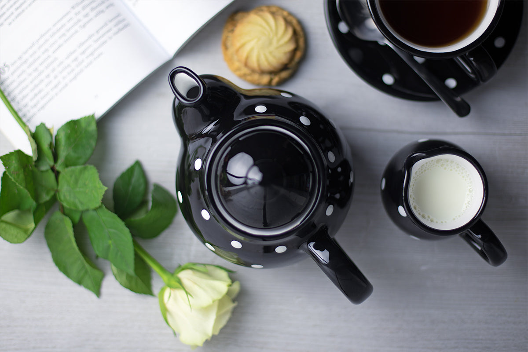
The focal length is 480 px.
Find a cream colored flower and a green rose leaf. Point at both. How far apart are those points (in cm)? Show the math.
Cream colored flower: pixel (198, 303), depth ≈ 37.5 cm
Green rose leaf: pixel (70, 253), depth ≈ 40.7 cm
Offset in the image plane ≈ 11.8 cm
Depth offset = 40.7 - 37.5 = 3.2 cm
Distance = √(offset in the image plane² + depth offset²) = √(11.8² + 3.2²) = 12.2 cm
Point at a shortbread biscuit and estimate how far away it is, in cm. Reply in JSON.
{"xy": [263, 45], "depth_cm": 39.8}
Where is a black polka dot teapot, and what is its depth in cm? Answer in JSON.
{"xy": [264, 176], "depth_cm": 29.3}
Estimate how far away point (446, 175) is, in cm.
38.0
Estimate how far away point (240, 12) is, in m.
0.413
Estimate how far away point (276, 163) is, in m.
0.297
